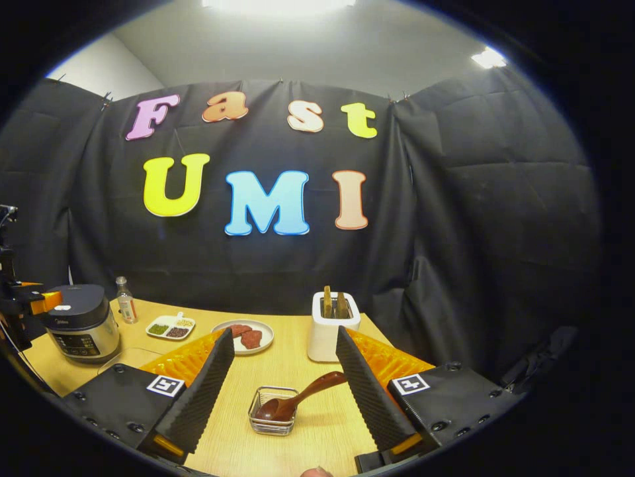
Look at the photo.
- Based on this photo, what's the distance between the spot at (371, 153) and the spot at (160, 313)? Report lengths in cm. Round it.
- approximately 138 cm
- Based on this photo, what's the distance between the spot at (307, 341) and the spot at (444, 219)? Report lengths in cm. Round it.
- approximately 81 cm
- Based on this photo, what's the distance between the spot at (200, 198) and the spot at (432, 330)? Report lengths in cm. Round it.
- approximately 124 cm
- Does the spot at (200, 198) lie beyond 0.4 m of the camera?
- yes
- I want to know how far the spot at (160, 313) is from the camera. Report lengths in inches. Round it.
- approximately 25 in
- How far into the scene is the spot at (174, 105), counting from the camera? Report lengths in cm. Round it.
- approximately 76 cm
